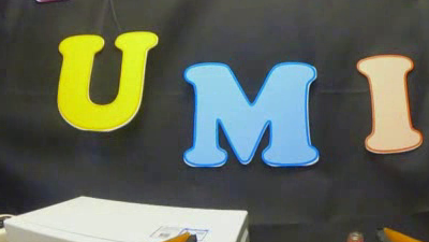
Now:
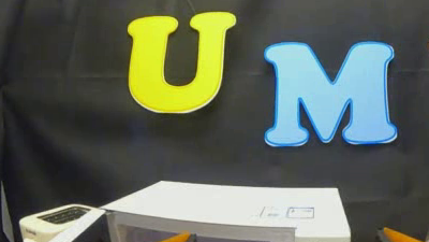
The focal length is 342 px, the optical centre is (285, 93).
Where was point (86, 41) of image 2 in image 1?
[23, 58]
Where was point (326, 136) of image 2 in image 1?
[245, 157]
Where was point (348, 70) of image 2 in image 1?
[267, 91]
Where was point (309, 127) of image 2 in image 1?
[228, 148]
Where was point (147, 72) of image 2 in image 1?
[74, 90]
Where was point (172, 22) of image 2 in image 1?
[98, 41]
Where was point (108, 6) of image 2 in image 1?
[45, 24]
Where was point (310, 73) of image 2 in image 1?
[229, 94]
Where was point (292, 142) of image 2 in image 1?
[210, 163]
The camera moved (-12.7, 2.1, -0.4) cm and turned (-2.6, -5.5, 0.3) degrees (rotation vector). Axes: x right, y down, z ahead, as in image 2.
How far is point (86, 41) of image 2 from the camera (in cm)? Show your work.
Same point in image 1: (23, 58)
Lens distortion: too large to triangulate
Depth by eye ≈ 90.9 cm
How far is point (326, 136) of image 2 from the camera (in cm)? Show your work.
Same point in image 1: (245, 157)
Lens distortion: too large to triangulate
Depth by eye ≈ 86.1 cm
